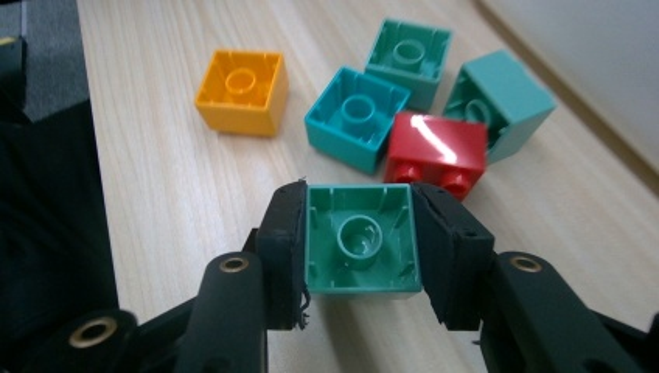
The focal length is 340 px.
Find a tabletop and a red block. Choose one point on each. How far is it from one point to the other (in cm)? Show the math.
Tabletop: pixel (170, 179), depth ≈ 14.9 cm
Red block: pixel (437, 153), depth ≈ 11.2 cm
Difference in the image plane ≈ 10.6 cm
Depth difference = 14.9 - 11.2 = 3.7 cm
Straight-line distance = √(difference in the image plane² + depth difference²) = √(10.6² + 3.7²) = 11.2 cm
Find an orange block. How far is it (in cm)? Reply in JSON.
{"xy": [240, 89], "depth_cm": 14.9}
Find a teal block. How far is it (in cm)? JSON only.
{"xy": [356, 117], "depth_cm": 14.2}
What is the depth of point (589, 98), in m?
0.140
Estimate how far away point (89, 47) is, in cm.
18.9
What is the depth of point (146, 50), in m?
0.186
